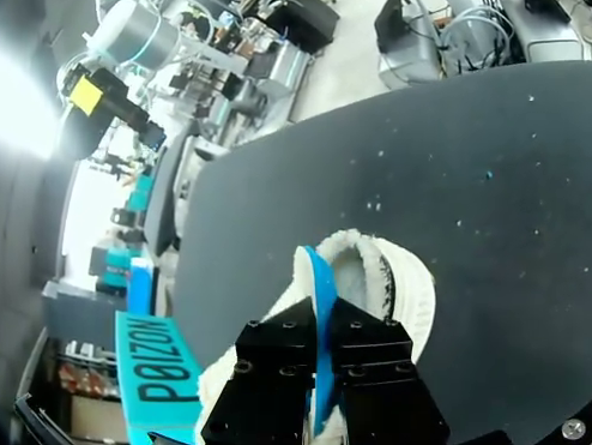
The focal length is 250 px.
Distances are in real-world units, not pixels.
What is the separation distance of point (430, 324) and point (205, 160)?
135.1 cm

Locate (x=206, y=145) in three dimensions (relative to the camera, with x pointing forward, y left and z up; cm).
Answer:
(122.3, 47.2, 39.1)

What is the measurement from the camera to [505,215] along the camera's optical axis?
4.21 inches

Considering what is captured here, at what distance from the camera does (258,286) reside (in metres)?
0.28

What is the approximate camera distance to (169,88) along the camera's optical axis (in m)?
2.78

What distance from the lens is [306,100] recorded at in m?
1.70

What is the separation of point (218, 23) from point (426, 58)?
6.591 ft

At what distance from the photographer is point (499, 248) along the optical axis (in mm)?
107

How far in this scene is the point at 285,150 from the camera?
305mm

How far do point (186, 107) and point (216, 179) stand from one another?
10.999ft

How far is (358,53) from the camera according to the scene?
4.536ft

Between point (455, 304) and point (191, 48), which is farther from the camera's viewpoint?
point (191, 48)

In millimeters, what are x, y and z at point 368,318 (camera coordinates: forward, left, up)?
(91, -28, -38)

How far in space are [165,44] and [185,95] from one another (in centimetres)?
329.4

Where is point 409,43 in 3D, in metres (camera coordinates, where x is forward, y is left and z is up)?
(0.678, -0.392, 0.643)

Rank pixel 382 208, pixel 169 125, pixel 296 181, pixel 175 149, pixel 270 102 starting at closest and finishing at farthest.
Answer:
pixel 382 208 → pixel 296 181 → pixel 175 149 → pixel 270 102 → pixel 169 125

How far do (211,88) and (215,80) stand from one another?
0.12 m

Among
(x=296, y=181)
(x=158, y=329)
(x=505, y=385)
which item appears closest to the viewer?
(x=505, y=385)

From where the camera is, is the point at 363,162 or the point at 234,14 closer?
the point at 363,162

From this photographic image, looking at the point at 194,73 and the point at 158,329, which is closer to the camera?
the point at 158,329

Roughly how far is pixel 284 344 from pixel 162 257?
4.217 feet

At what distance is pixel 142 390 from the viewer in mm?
255

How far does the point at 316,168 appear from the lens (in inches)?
9.75
